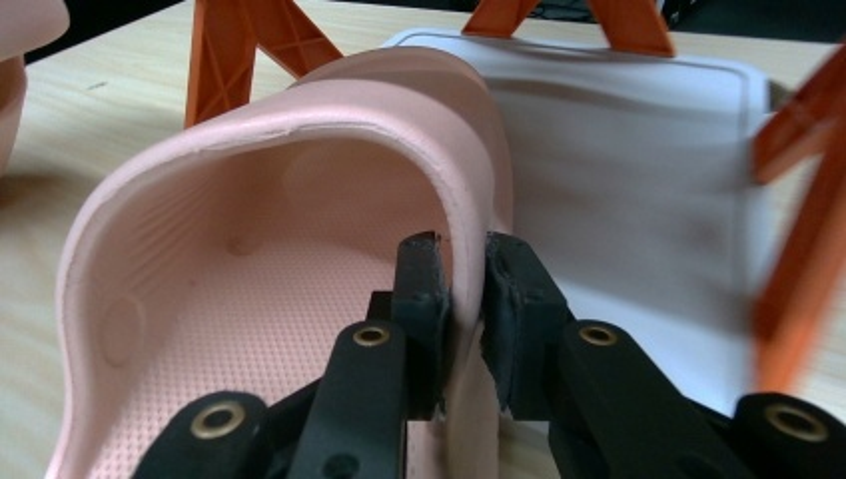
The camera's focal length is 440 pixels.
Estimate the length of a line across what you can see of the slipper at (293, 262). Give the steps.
True size ≈ 8.4 cm
Endpoints: (62, 262), (481, 262)
Size in the image = 481 - 62 = 419 px
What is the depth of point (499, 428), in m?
0.126
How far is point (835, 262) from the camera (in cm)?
10.6
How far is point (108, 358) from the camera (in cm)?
9.8
